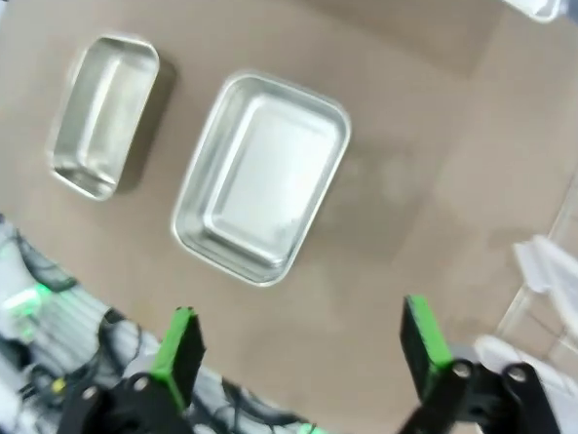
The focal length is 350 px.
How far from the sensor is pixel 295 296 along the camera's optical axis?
15.00 inches

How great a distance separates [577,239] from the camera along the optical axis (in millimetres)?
305

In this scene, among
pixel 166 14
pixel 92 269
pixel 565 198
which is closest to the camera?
pixel 565 198

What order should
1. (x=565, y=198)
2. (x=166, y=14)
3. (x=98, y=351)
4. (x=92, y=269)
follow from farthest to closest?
(x=98, y=351) → (x=92, y=269) → (x=166, y=14) → (x=565, y=198)

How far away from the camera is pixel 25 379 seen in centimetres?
67.0

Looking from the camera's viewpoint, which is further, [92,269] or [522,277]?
[92,269]

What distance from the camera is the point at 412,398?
0.367 m

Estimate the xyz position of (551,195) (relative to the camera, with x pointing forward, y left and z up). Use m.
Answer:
(0.310, -0.284, 0.026)

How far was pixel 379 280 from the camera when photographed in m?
0.360

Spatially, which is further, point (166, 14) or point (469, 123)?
point (166, 14)

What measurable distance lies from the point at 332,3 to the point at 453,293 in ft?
1.117

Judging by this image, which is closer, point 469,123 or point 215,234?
point 469,123

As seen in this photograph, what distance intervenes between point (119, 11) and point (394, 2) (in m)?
0.358

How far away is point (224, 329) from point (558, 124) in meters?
0.453

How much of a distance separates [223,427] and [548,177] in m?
0.641

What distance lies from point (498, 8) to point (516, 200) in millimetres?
219

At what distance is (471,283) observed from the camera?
339mm

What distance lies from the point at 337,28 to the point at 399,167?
163 millimetres

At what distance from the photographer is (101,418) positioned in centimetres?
7.8

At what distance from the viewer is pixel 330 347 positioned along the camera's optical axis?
0.380 m

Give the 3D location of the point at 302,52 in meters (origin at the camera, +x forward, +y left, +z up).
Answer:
(0.351, -0.014, 0.176)

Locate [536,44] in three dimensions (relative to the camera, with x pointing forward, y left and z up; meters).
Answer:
(0.294, -0.276, 0.197)

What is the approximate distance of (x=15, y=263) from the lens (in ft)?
2.038
